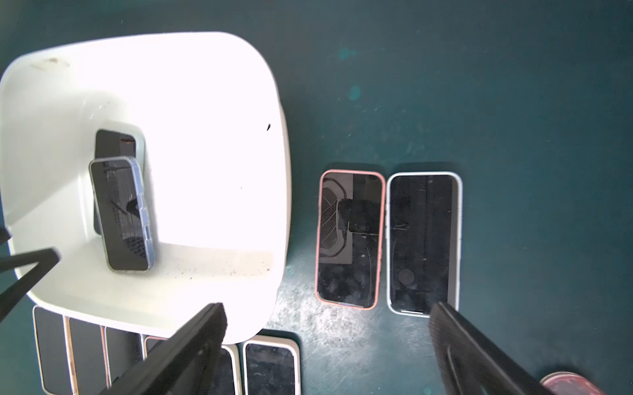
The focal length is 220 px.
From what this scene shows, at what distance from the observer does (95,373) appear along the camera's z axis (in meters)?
0.367

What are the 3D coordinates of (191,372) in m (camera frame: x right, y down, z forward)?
(-0.045, 0.058, 0.076)

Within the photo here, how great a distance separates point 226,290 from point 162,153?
199mm

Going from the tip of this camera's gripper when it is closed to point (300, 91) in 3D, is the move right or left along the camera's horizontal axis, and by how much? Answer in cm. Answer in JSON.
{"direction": "left", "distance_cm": 2.7}

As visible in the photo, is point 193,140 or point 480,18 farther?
point 193,140

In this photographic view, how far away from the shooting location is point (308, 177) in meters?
0.270

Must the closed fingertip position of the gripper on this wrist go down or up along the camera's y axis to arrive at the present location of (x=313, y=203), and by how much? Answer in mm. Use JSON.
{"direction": "up", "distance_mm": 38}

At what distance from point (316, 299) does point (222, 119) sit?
0.820ft

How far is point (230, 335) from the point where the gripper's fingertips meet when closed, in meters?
0.178

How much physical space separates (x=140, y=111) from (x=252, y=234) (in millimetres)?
232

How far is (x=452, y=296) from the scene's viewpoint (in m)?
0.249

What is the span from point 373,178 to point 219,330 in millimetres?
204

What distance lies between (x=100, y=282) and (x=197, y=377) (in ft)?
1.122

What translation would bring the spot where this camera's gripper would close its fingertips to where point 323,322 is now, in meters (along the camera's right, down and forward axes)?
(0.000, 0.104, 0.188)

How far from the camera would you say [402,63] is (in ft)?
0.799

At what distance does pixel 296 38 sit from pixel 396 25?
0.370ft

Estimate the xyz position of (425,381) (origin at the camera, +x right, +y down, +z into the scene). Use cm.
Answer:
(12.2, 20.9, 26.4)

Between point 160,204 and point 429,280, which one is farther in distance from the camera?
point 160,204

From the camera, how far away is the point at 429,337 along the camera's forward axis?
0.852 ft

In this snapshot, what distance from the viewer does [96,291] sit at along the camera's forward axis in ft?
0.954

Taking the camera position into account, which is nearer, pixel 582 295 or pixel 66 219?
pixel 582 295

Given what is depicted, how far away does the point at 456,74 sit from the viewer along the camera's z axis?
236 mm

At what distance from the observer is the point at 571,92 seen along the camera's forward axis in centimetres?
22.0

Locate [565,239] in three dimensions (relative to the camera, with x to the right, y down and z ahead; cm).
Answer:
(24.9, 4.5, 22.7)

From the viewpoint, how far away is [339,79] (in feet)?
0.838
